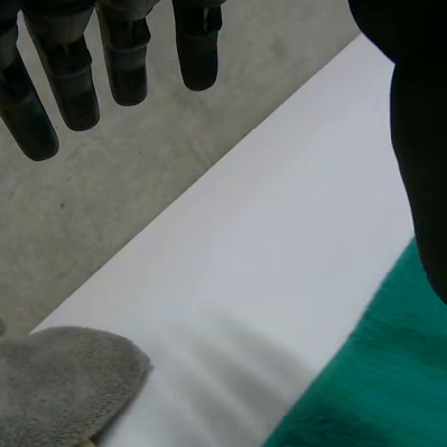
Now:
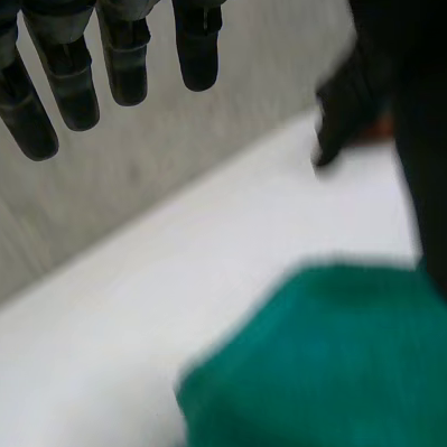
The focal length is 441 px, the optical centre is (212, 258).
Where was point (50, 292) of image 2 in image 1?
[226, 173]
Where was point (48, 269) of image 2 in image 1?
[213, 156]
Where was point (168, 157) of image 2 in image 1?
[311, 26]
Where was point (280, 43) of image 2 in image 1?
out of view
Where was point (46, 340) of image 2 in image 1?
[250, 203]
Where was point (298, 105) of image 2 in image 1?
out of view
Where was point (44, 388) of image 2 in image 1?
[276, 233]
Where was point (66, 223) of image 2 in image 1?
[223, 108]
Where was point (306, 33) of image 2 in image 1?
out of view
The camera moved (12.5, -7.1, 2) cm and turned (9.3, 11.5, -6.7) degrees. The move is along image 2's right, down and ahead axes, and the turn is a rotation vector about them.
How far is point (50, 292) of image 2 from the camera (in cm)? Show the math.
Same point in image 1: (226, 173)
Lens distortion: small
Without the rotation = (226, 173) rotated by (-9.3, -11.5, 6.7) degrees = (143, 242)
Disparity in x = 143 − 50 = 93 px
Pixels from centre = 143 − 212 = -69 px
Depth = (focal length × move right − pixels from centre × move ahead) / disparity = (441 × 12.5 − (-69) × 2) / 93 = (5512.5 − (-138)) / 93 = 5650.5 / 93 = 60.8 cm
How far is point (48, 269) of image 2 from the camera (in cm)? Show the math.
Same point in image 1: (213, 156)
Lens distortion: small
Without the rotation = (213, 156) rotated by (-9.3, -11.5, 6.7) degrees = (132, 224)
Disparity in x = 132 − 48 = 84 px
Pixels from centre = 132 − 212 = -80 px
Depth = (focal length × move right − pixels from centre × move ahead) / disparity = (441 × 12.5 − (-80) × 2) / 84 = (5512.5 − (-160)) / 84 = 5672.5 / 84 = 67.5 cm
